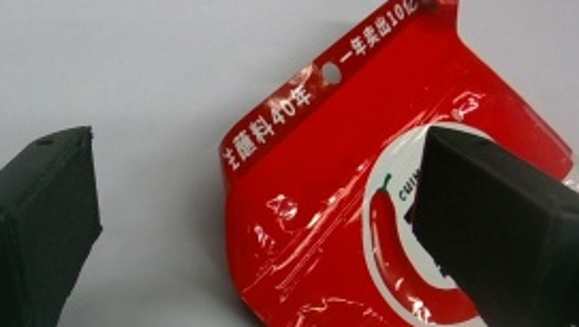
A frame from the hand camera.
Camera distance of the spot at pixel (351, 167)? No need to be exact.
approx. 16 centimetres
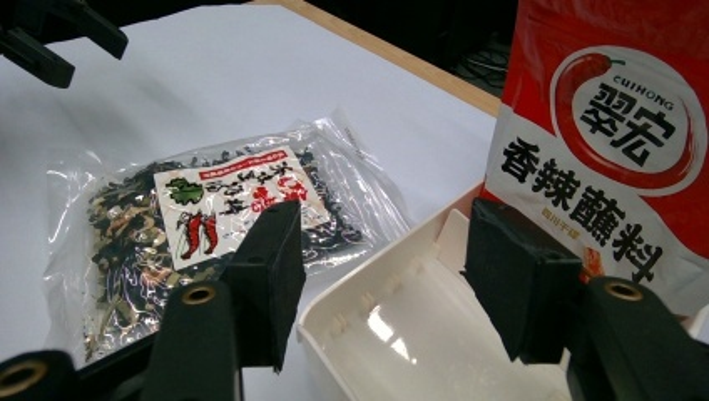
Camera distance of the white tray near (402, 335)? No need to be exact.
approx. 25 centimetres
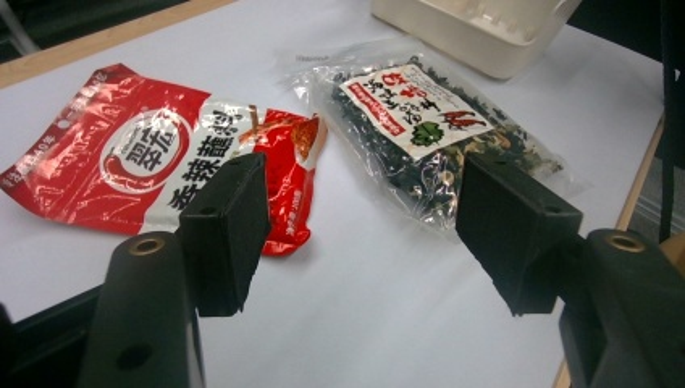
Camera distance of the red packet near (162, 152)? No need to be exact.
approx. 29 centimetres
